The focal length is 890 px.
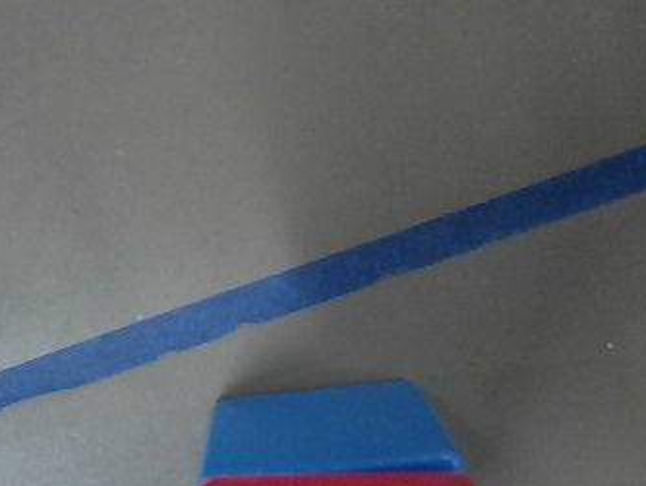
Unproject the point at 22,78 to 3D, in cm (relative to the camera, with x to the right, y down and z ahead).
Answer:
(-6.7, -3.7, 19.9)

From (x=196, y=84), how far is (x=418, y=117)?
5.1cm

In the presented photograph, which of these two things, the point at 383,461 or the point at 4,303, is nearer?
the point at 383,461

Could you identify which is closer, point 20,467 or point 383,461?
point 383,461

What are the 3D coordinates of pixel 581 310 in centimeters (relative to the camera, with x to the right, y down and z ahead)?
(6.1, 1.6, 21.3)

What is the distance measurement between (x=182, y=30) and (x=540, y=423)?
0.124m

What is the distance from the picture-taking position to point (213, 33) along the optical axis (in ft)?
0.656

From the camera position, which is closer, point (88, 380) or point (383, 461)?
point (383, 461)

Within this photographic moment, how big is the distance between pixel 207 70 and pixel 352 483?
97 millimetres

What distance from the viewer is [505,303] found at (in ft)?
0.694

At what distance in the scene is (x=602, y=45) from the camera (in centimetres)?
20.5

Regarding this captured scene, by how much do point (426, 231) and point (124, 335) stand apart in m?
0.075

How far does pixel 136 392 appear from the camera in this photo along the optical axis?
0.210 metres

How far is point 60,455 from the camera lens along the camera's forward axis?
0.211m

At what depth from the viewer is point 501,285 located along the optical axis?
0.692ft

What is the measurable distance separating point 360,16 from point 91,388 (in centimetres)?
10.6

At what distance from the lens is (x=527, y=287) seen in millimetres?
211

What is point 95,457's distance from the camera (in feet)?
0.693

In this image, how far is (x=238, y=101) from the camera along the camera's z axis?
0.202m

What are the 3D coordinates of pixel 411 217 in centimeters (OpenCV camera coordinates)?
(2.0, -0.6, 20.8)

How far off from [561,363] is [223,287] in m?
0.082
